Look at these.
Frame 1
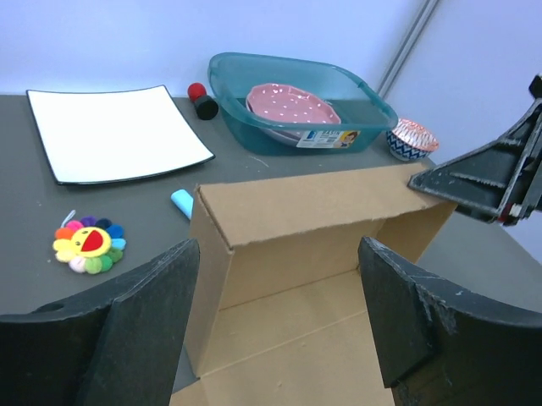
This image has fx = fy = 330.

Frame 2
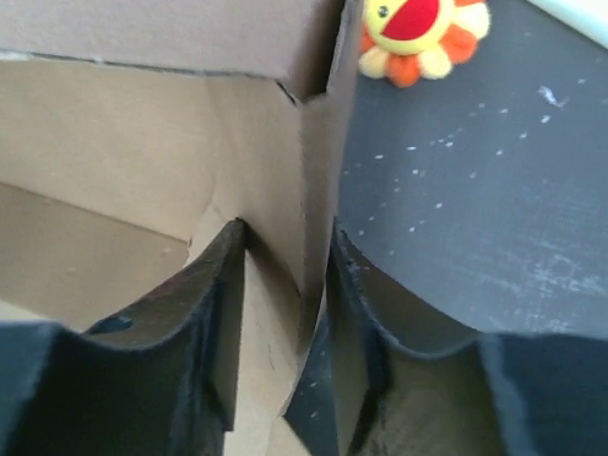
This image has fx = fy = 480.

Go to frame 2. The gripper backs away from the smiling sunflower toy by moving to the left.
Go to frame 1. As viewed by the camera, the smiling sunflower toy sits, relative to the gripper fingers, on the left.
